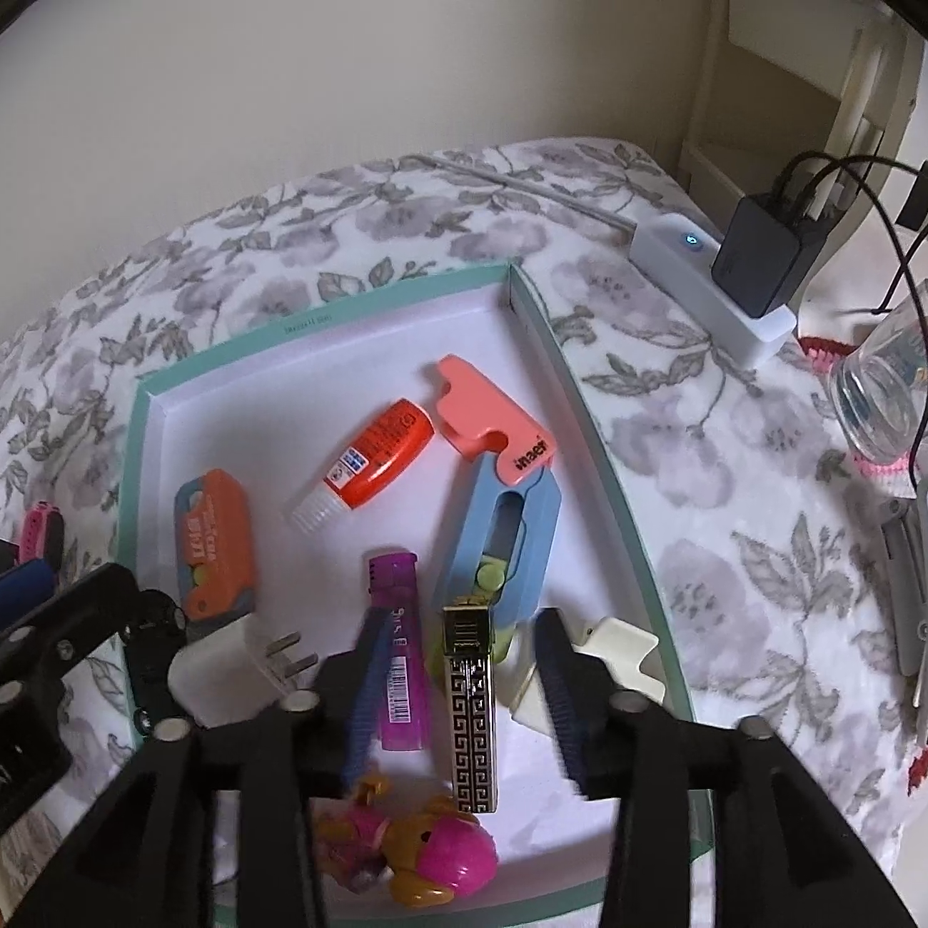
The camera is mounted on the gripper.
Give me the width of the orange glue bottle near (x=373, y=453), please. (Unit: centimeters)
2
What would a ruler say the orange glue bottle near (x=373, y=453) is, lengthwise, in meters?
0.07
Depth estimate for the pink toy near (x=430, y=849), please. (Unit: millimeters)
114
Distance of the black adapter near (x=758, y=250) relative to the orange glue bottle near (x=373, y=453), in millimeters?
220
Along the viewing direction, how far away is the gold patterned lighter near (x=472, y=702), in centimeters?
13
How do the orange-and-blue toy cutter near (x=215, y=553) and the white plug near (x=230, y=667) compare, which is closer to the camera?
white plug
